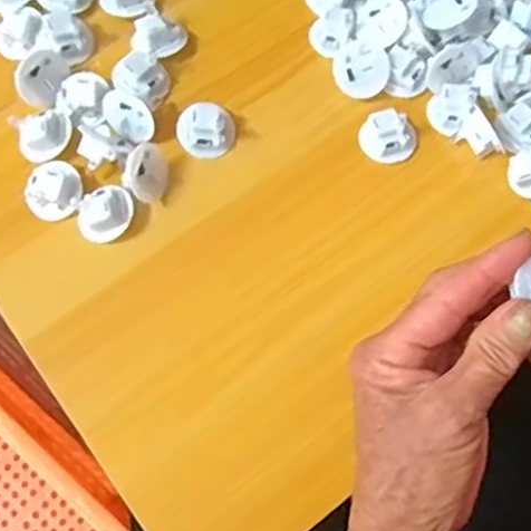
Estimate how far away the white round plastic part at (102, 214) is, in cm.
40.3
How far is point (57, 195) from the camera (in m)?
0.40
